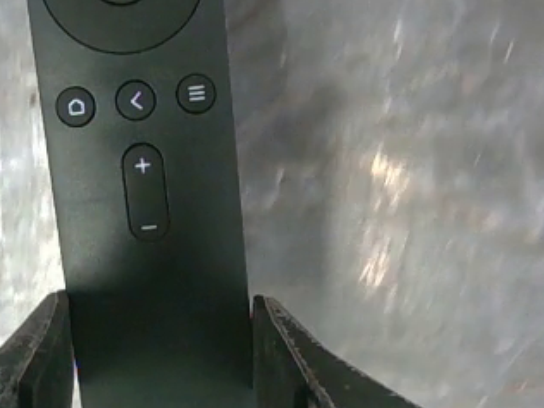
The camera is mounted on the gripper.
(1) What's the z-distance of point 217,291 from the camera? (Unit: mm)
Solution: Somewhere near 139mm.
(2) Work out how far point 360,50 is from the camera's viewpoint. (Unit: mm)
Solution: I'd say 169mm.
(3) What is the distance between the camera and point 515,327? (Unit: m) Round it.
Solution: Close to 0.18m.
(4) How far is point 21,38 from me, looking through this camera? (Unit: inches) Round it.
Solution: 7in, roughly.
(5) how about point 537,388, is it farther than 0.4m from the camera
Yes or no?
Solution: No
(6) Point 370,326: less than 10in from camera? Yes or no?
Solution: Yes
